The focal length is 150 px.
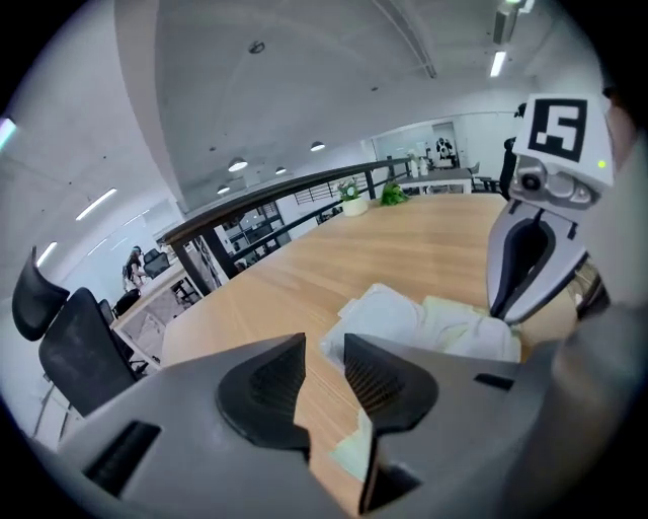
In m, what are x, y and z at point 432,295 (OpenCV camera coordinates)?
(0.167, 0.055, 0.201)

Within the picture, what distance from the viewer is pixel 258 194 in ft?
2.211

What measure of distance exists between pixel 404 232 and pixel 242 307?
0.475 meters

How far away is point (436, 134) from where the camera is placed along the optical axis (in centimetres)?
314.6

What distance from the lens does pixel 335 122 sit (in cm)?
409.4

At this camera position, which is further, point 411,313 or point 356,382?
point 411,313

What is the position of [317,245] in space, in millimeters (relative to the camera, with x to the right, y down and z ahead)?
(-20, -46, 520)

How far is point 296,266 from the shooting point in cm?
43.5

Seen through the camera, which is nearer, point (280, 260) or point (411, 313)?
point (411, 313)

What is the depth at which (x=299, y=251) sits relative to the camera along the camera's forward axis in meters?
0.524

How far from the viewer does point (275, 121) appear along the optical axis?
3.527 metres

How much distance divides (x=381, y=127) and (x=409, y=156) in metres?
3.902

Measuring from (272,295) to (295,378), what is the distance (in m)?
0.263

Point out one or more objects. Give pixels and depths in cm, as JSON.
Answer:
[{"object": "pack", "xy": [425, 319], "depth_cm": 11.7}]

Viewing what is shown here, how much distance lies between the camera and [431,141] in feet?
10.935

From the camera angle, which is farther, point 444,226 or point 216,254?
point 216,254

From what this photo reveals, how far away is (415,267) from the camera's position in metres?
0.270

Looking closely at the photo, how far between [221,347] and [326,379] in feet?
0.703
